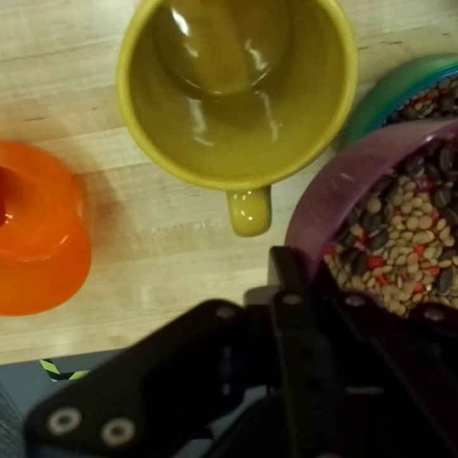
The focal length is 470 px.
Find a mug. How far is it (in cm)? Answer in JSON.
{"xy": [236, 69], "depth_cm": 25.7}
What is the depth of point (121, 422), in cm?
8.5
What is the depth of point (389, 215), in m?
0.195
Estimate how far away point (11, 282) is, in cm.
32.2
